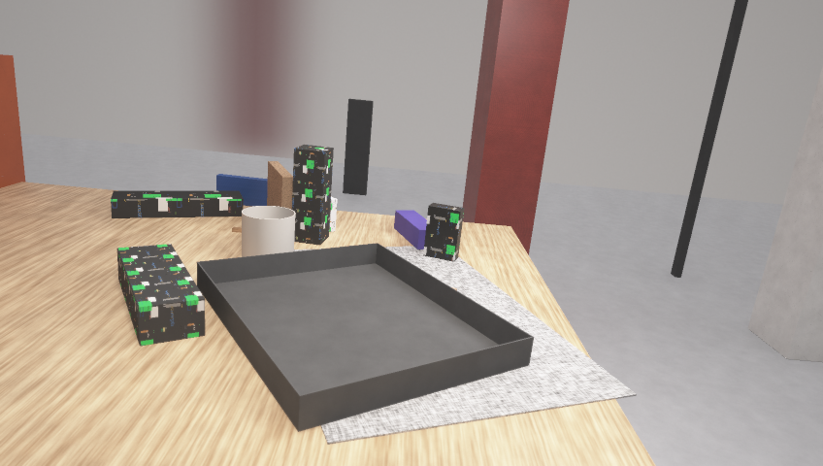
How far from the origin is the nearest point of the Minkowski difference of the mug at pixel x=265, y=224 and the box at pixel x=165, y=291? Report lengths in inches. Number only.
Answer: 5
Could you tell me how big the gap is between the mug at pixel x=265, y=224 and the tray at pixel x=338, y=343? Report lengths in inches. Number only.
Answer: 2
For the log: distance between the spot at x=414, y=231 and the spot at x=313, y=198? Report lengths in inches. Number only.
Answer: 8
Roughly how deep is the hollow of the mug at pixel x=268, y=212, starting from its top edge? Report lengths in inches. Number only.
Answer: 3
